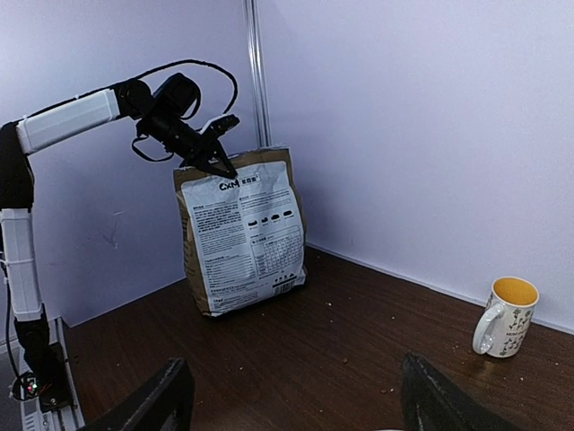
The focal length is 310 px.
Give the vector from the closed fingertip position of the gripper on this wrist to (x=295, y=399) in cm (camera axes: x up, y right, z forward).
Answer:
(-22.6, 0.5, 31.1)

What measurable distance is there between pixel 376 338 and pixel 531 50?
59.3cm

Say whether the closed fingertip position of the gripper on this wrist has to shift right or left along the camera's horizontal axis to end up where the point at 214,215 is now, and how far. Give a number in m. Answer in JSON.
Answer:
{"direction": "left", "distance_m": 0.141}

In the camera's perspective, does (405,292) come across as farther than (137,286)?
No

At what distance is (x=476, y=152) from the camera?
19.82 inches

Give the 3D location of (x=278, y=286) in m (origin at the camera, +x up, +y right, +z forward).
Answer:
(-0.155, -0.027, 0.633)

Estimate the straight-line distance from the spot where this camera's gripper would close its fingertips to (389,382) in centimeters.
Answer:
40.9

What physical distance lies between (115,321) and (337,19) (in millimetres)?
886

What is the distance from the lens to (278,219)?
611 millimetres

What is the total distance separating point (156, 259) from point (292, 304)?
1.333ft

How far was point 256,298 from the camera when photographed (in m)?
0.61

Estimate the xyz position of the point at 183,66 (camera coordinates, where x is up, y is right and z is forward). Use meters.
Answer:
(0.393, -0.290, 0.719)

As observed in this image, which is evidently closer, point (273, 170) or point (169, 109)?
point (169, 109)

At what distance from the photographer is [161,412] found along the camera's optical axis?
0.222 ft

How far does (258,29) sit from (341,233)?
0.67 metres

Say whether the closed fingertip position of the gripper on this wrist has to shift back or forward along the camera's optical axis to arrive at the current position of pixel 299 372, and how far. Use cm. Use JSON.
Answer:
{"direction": "forward", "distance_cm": 36.3}

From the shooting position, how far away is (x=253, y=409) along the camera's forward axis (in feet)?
1.27

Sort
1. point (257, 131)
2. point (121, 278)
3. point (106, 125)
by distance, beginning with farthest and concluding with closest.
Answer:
point (257, 131) → point (121, 278) → point (106, 125)

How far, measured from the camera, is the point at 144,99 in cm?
44.8

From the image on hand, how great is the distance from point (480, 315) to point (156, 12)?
1046 mm

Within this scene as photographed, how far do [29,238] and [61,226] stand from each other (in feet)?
0.91

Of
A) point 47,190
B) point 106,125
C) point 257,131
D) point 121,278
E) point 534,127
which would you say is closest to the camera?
point 534,127

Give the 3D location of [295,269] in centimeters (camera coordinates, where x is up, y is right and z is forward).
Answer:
(-12.1, 0.9, 65.0)

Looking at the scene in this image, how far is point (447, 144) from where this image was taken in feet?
1.78

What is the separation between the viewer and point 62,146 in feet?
1.82

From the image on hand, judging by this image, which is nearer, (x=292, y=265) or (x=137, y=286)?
(x=292, y=265)

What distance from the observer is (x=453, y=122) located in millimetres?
520
